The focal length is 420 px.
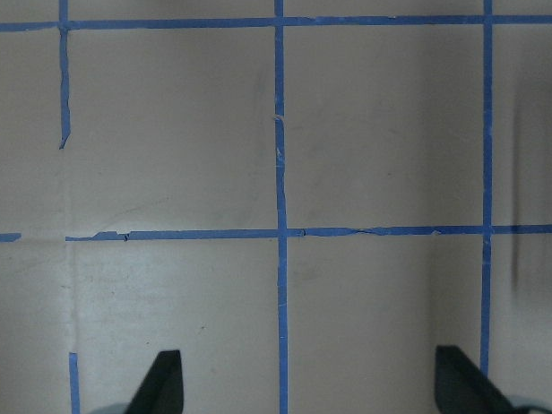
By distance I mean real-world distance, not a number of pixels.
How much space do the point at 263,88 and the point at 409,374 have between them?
373 millimetres

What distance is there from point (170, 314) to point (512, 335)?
15.79 inches

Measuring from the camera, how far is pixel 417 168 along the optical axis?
0.48 meters

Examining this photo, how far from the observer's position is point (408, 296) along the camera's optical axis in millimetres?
486

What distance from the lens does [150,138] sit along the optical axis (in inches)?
18.65

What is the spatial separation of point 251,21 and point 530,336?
0.49 meters

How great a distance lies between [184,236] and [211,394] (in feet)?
0.62

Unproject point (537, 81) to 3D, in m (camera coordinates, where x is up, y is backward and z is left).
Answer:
(0.144, -0.473, -0.298)

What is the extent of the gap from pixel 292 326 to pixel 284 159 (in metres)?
0.20

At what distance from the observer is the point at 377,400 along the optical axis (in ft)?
1.61

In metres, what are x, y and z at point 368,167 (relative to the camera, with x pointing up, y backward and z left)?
(0.046, -0.477, -0.106)

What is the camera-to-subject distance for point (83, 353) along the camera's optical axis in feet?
1.60

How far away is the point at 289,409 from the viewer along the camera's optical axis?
19.36 inches

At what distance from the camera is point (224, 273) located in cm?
48.3

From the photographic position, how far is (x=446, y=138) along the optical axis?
1.562ft

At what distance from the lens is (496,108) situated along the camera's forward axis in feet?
1.56

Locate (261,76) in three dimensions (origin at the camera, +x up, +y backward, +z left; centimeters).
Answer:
(14.7, -47.1, 1.7)

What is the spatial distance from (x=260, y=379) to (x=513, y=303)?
12.21 inches
